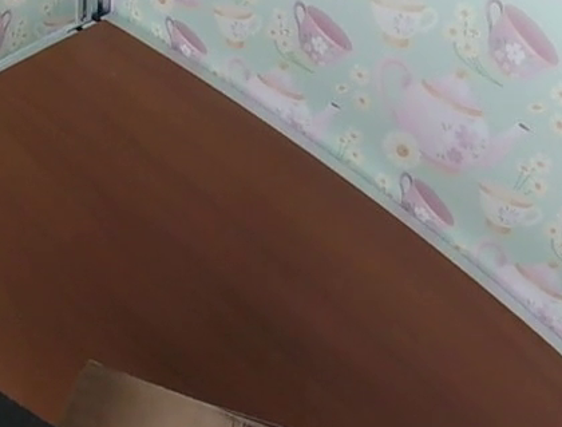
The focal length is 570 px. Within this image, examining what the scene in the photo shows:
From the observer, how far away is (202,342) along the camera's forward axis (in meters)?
0.395

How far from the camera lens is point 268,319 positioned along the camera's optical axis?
16.52 inches

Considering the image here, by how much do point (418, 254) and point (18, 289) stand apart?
1.103 ft

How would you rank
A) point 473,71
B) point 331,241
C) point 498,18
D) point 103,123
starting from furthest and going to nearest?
point 103,123, point 331,241, point 473,71, point 498,18

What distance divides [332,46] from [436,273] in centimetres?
22.7

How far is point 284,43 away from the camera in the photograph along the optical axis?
54.2 cm

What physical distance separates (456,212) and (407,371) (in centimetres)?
17.3

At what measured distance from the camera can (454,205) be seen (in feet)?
1.701

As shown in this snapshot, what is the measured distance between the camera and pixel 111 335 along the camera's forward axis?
0.383 meters

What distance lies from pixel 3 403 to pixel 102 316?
26.0 centimetres

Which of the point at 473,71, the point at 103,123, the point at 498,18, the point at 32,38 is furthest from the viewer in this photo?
the point at 32,38

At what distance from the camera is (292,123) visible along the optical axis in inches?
23.27

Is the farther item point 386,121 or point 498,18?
point 386,121

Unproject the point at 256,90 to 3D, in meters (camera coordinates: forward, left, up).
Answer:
(0.600, 0.026, 0.132)

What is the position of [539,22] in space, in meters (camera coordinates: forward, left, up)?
(0.374, -0.197, 0.148)

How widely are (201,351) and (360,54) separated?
29.4 centimetres

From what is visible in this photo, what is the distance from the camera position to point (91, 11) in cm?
65.5

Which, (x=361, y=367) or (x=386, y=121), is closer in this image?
(x=361, y=367)

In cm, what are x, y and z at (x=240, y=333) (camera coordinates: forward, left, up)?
(40.7, 3.0, -8.8)

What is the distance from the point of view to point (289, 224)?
18.94 inches

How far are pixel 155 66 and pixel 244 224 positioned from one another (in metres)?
0.226

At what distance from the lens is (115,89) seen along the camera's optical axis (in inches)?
21.50

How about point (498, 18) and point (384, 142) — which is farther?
point (384, 142)
